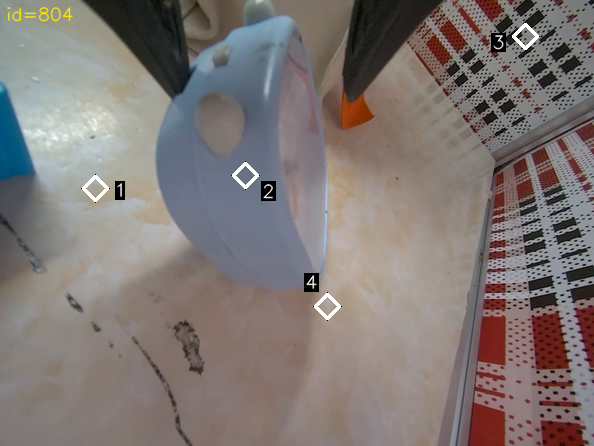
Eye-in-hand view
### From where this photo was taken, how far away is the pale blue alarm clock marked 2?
2.8in

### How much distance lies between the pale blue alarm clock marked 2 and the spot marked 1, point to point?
3.5in

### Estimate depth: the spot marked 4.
6.6in

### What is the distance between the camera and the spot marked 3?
22.5in

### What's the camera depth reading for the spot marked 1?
4.3in

